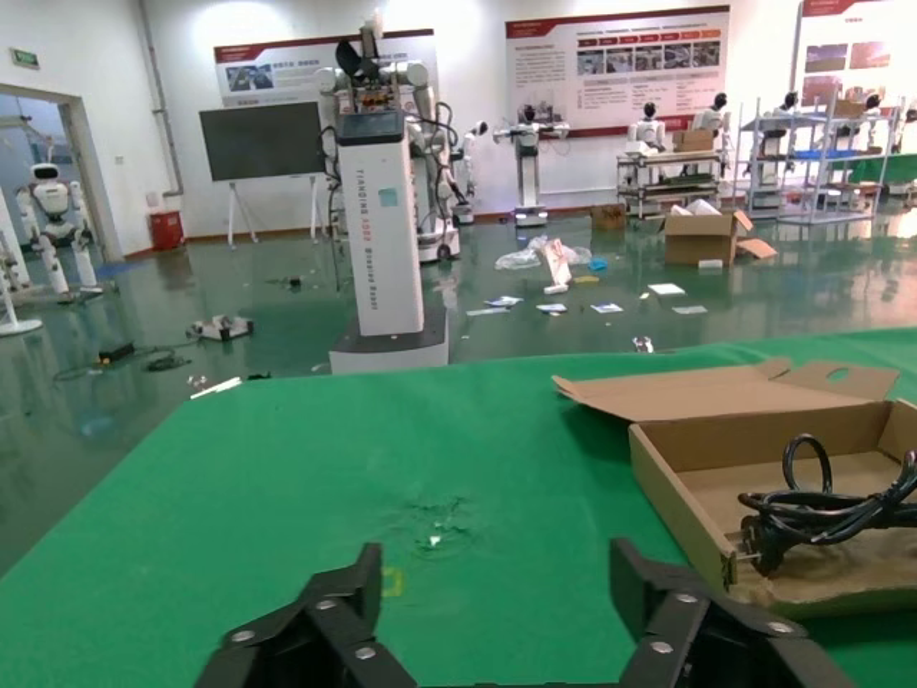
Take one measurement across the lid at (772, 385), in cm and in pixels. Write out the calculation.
Real size ≈ 30.7 cm
Edge pixels: (575, 400), (896, 376)
Size in pixels = √((896 - 575)² + (400 - 376)²) = 322 px
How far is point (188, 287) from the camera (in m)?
4.798
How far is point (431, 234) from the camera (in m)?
4.650
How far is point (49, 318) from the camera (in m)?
4.199
